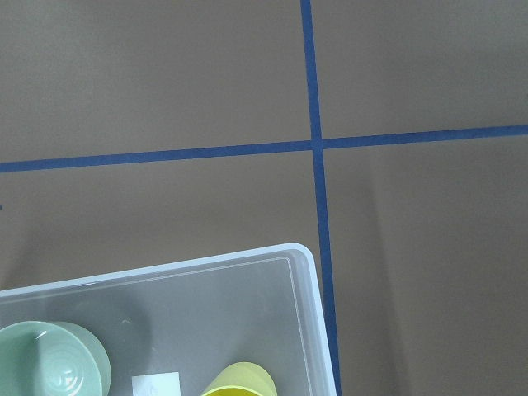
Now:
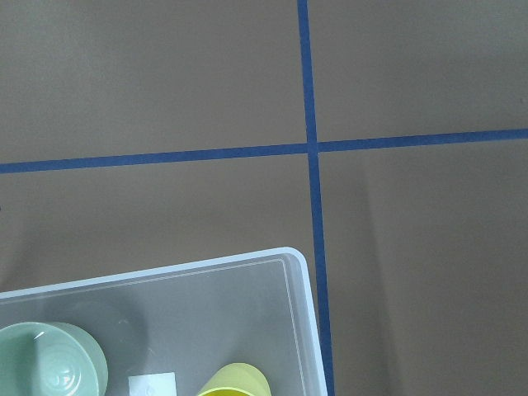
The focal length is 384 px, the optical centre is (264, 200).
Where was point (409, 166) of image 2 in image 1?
[415, 162]
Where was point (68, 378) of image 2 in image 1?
[71, 378]
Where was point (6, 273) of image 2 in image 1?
[7, 273]
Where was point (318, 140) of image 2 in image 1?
[323, 137]
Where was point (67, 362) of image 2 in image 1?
[70, 362]
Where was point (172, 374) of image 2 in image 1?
[176, 373]
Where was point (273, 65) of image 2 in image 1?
[277, 62]
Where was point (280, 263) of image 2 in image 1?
[285, 261]
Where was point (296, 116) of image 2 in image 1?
[300, 113]
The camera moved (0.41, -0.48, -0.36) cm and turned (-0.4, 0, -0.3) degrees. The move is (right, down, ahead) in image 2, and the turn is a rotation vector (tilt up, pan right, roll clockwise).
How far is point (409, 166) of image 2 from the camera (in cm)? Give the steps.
Same point in image 1: (415, 162)
Lens distortion: small
Corrected for the turn = (415, 162) rotated by (0.4, 0, 0.3) degrees = (415, 160)
Parallax in x = 415 - 409 = 6 px, too small to triangulate
Estimated depth: about 36.8 cm
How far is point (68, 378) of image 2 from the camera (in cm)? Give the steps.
Same point in image 1: (71, 378)
Lens distortion: small
Corrected for the turn = (71, 378) rotated by (0.4, 0, 0.3) degrees = (71, 374)
Parallax in y = 374 - 378 = -4 px, too small to triangulate
Estimated depth: about 36.3 cm
